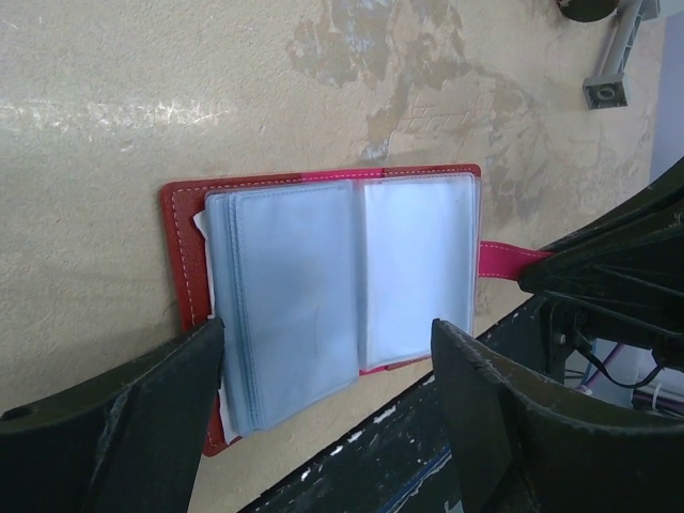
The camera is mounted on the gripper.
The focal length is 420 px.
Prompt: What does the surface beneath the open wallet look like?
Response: It is a beige, worn surface with patchy grey-brown marks.

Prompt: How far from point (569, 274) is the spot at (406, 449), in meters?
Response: About 0.140 m, straight-line.

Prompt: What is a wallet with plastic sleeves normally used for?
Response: Holding cards or photos

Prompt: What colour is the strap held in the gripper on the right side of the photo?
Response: The strap is bright pink.

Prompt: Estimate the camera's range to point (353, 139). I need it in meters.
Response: Roughly 0.193 m from the viewpoint.

